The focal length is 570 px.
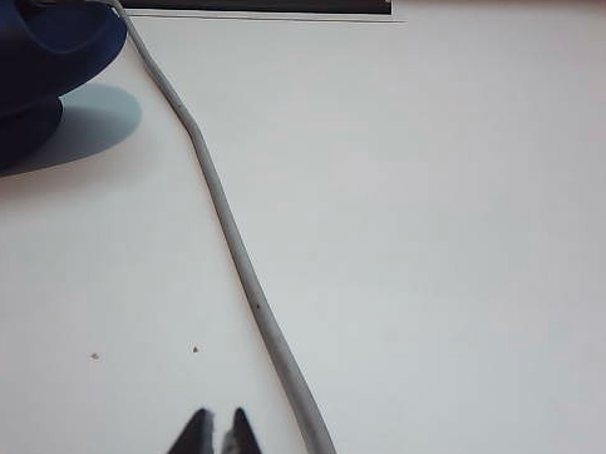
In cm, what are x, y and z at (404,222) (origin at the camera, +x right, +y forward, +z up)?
(5.3, 30.3, 0.2)

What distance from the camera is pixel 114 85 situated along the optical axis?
0.42 metres

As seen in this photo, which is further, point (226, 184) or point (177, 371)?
point (226, 184)

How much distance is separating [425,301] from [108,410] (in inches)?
5.56

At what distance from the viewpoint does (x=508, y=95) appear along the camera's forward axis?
405 millimetres

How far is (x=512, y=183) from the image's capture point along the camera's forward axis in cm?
32.8

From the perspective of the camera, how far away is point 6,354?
239 mm

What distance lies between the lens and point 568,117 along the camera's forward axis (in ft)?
1.25

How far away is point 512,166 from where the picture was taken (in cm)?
34.1

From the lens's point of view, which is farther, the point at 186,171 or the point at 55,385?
the point at 186,171

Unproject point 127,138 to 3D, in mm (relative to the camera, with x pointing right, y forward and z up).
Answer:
(-115, 367, 58)

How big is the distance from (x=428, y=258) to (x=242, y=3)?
38.1 cm

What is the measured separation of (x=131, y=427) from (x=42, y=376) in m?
0.05

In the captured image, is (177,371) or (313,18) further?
(313,18)

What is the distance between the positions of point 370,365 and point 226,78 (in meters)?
0.27

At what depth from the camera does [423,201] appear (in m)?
0.32

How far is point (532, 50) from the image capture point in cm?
46.0
